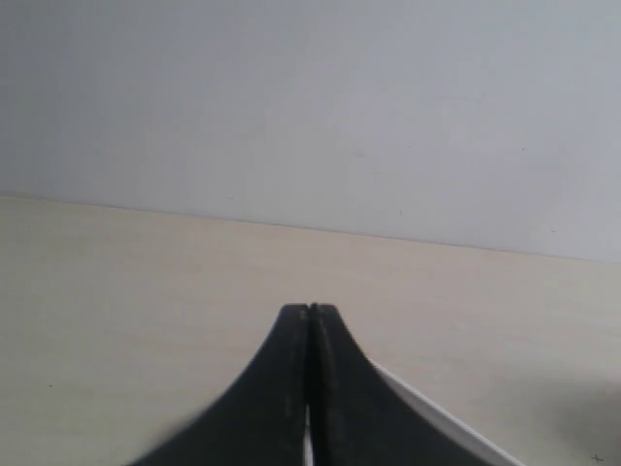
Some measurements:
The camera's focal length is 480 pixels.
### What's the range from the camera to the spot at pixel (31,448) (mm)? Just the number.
320

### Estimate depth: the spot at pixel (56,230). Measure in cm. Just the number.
60

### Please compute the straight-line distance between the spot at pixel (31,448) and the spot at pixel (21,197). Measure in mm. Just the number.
443

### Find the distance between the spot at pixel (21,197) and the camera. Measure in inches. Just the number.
26

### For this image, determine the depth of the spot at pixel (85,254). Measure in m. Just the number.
0.55

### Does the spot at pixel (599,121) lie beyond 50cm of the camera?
Yes.

